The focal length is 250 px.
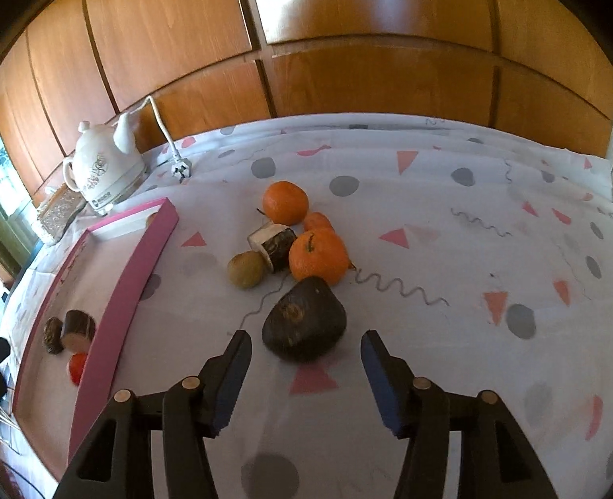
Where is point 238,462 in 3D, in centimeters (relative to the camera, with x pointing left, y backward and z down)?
(3.6, -8.7, 10.9)

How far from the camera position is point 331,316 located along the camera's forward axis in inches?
4.64

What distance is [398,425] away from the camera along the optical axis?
0.187 ft

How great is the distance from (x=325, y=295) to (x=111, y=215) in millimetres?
407

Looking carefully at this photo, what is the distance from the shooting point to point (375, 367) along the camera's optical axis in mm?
87

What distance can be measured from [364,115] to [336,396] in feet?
1.226

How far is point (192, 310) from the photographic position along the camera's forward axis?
0.534 feet

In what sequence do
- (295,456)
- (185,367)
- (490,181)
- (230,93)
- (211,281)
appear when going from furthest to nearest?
(230,93) > (490,181) > (211,281) > (185,367) > (295,456)

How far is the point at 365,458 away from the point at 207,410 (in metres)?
0.082

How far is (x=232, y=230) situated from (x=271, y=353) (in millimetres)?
126

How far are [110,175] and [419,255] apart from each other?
48.8cm

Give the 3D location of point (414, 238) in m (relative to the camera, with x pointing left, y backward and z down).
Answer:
(-0.086, -0.183, -0.010)

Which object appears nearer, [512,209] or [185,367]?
[185,367]

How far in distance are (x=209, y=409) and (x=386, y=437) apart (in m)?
0.089

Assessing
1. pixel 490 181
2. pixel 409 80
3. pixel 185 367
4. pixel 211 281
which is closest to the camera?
pixel 185 367

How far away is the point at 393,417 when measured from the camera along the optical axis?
2.42 inches

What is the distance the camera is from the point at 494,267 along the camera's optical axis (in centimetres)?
14.9

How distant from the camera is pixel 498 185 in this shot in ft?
0.690

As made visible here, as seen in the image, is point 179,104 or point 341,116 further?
point 179,104

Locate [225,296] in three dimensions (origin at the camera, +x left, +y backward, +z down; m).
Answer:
(0.058, -0.168, 0.033)

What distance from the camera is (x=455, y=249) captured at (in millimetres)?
168

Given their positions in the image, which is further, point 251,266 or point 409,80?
point 409,80

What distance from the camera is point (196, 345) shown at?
0.142 metres
